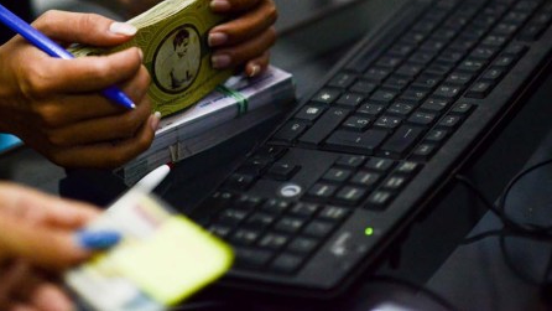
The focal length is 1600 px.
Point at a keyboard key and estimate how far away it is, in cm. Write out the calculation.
Location: (357, 141)
Edges: (324, 144), (385, 138)
Size in pixels = √((385 − 324)² + (144 − 138)²) = 61 px
Actual size ≈ 2.9 cm
Depth = focal length × actual size ÷ size in pixels = 1600 × 2.9 ÷ 61 = 76.1 cm
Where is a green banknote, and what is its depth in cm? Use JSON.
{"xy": [176, 46], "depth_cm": 83.1}
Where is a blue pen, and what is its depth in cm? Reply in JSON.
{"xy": [32, 35], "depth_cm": 78.3}
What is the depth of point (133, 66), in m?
0.768
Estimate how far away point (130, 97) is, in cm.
78.0
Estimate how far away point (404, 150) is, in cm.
75.9
